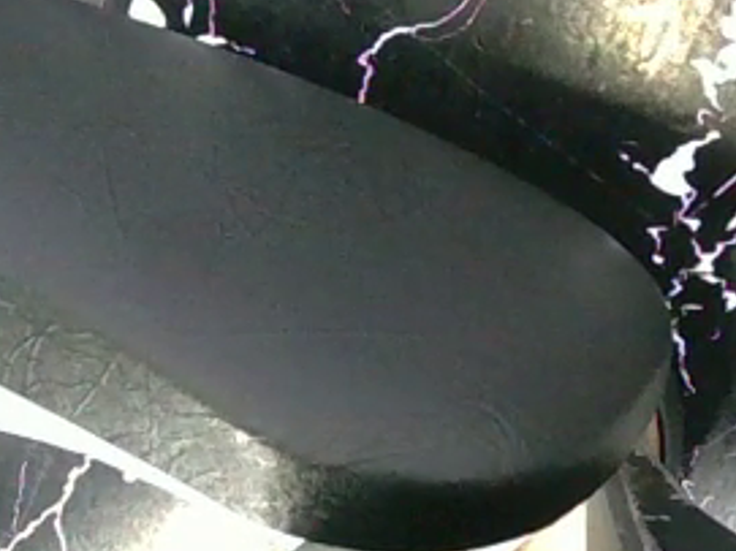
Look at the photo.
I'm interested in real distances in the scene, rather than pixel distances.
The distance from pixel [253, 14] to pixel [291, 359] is 101mm.
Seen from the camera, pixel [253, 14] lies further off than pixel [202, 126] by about 65mm.
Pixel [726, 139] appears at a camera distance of 139mm.
